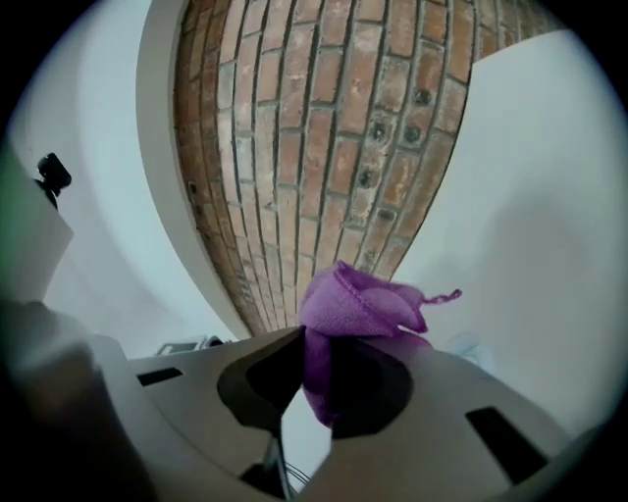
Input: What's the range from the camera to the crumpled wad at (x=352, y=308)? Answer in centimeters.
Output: Roughly 8.1 cm
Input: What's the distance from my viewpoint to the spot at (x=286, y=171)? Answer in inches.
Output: Roughly 12.1 in
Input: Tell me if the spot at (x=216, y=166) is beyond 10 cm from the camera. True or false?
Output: True
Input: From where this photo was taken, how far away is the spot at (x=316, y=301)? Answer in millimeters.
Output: Roughly 95 mm
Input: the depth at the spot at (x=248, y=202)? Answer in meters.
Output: Roughly 0.379 m
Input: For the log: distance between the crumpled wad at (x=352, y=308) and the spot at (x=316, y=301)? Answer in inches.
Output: Roughly 1.0 in
